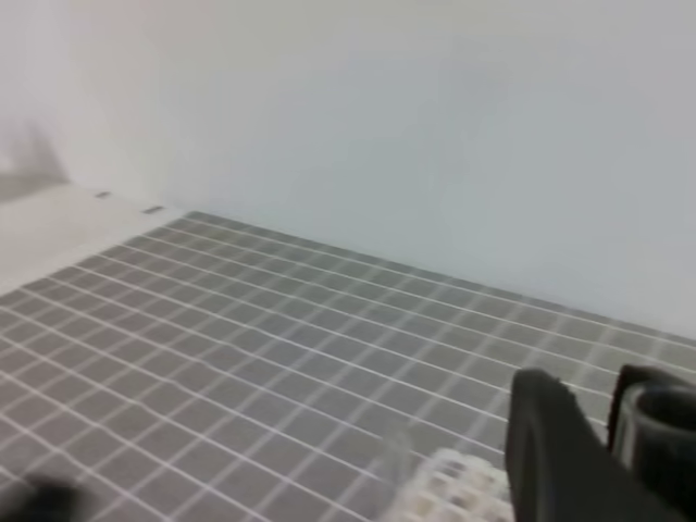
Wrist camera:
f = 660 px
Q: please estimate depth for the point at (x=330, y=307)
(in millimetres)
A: 755mm
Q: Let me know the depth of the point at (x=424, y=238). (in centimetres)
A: 81.4cm
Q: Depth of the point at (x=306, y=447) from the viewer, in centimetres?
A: 54.7cm
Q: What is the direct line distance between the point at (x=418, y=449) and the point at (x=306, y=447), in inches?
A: 3.6in
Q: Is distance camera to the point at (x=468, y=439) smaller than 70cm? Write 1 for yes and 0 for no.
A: 1
